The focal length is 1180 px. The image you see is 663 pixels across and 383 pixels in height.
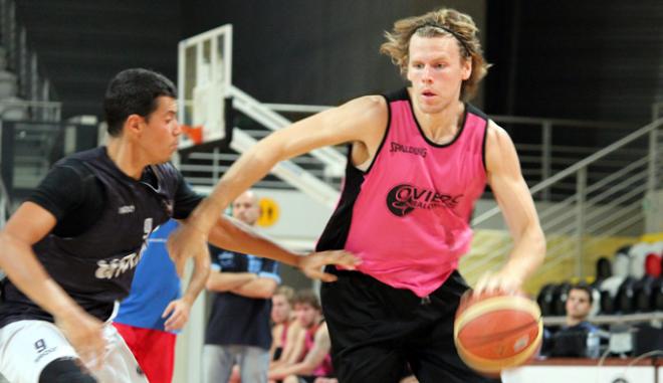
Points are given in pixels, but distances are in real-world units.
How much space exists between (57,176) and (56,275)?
0.43m

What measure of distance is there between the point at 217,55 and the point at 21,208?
8.85 m

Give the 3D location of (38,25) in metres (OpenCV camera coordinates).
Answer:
(-4.85, -2.75, 19.58)

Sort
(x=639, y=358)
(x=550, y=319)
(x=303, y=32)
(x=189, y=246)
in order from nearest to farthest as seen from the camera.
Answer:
1. (x=189, y=246)
2. (x=639, y=358)
3. (x=550, y=319)
4. (x=303, y=32)

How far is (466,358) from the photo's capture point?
439cm

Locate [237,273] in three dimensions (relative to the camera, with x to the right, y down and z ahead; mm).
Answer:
(-688, 603, 8648)

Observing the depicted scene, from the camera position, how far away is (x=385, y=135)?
4613mm

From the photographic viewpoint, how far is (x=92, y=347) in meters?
4.16

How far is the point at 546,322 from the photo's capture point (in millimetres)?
11852

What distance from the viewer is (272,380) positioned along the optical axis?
11.4 m

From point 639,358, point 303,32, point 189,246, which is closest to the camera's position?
point 189,246

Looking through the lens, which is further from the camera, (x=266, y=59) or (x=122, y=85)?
(x=266, y=59)

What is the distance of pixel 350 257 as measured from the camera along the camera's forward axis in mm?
4680

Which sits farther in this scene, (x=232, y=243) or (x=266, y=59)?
(x=266, y=59)

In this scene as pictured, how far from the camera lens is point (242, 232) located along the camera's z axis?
505 cm

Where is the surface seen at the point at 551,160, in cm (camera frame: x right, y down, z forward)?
(327, -46, 1750)

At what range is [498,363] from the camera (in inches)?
172

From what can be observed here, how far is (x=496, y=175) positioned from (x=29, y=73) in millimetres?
15611

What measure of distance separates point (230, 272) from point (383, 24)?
23.6ft

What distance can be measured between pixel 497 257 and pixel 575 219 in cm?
200

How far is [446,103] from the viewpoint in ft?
15.2

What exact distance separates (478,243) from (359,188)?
10.8 metres
